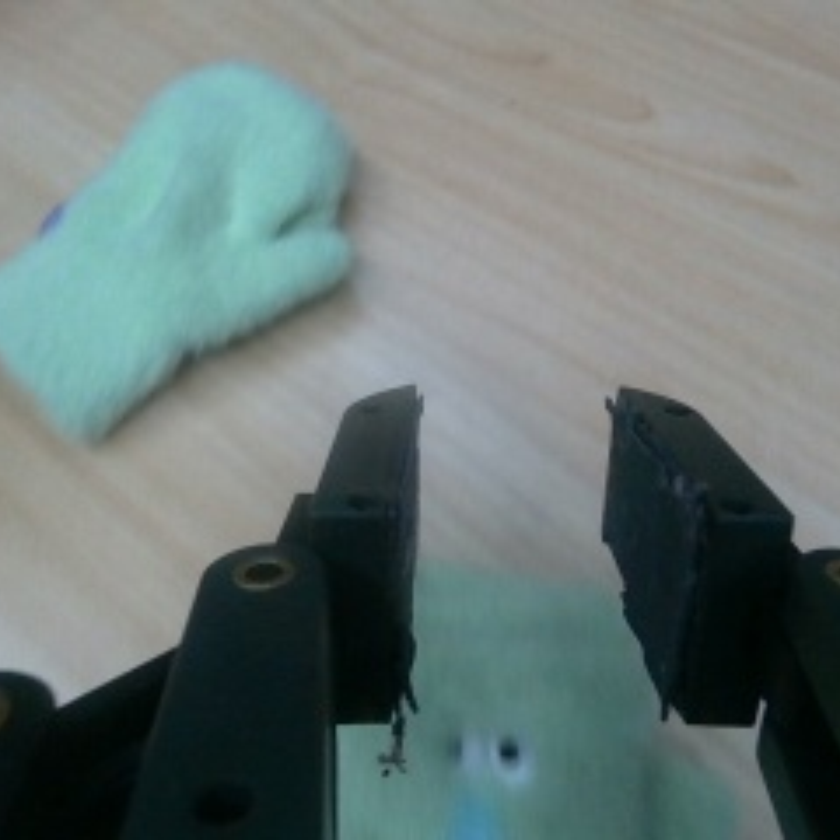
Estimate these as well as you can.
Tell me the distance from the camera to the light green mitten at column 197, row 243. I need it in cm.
About 20.1 cm.
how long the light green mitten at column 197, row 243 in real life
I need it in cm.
About 10.7 cm.
